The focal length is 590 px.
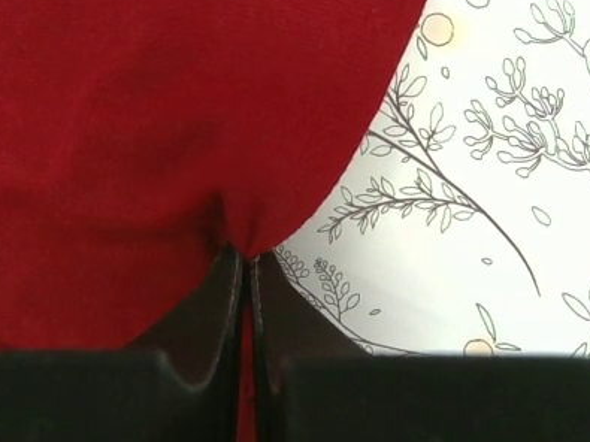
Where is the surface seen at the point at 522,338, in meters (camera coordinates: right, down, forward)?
(0.063, 0.032, 0.170)

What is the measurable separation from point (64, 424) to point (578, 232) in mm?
166

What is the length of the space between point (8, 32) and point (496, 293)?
0.148 metres

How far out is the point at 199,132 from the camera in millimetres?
148

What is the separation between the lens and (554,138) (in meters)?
0.166

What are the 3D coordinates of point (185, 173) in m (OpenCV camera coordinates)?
(-0.028, -0.012, 0.149)

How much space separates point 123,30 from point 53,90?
23 millimetres

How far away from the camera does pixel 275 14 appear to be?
146 millimetres

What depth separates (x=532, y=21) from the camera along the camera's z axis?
0.162 m

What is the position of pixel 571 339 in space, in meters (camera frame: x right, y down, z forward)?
(0.077, 0.033, 0.172)

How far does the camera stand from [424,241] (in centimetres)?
16.4

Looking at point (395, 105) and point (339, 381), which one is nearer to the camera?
point (339, 381)

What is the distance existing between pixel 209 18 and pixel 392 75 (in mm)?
51

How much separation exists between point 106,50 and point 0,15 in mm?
28

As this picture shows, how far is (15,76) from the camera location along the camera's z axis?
14.2 centimetres

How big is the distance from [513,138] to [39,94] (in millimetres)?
127

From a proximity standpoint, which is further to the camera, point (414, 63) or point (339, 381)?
point (414, 63)

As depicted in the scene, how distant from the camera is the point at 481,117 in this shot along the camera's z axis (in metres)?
0.163

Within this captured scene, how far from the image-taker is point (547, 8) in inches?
6.38

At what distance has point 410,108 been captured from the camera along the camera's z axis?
0.160m

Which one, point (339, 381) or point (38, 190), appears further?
point (38, 190)
